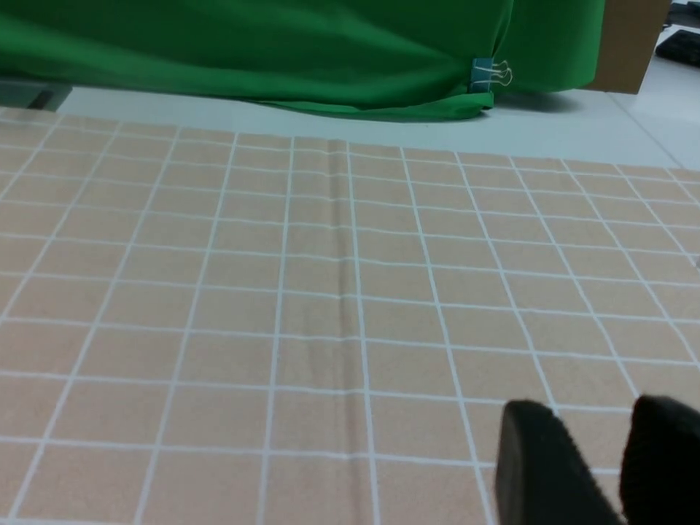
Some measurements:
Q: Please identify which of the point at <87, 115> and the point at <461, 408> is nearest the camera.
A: The point at <461, 408>
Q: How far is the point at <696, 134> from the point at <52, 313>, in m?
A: 0.518m
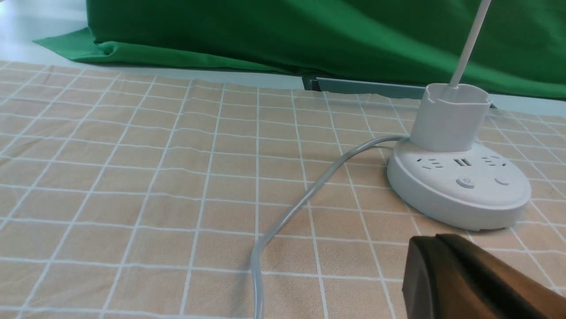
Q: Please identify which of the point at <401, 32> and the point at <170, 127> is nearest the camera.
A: The point at <170, 127>
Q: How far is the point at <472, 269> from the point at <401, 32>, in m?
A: 0.555m
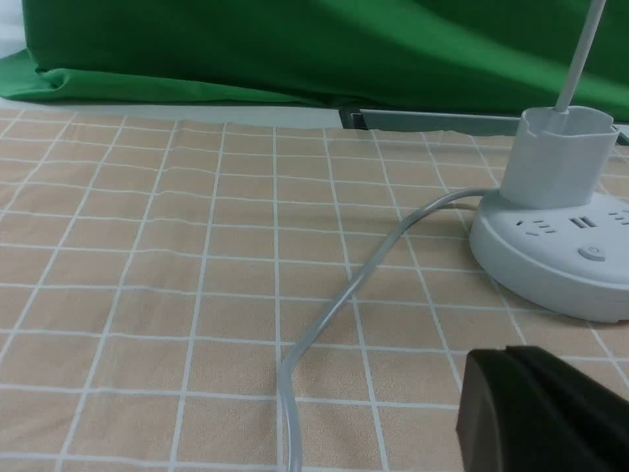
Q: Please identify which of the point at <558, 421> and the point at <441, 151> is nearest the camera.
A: The point at <558, 421>
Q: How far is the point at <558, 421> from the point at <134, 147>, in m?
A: 0.483m
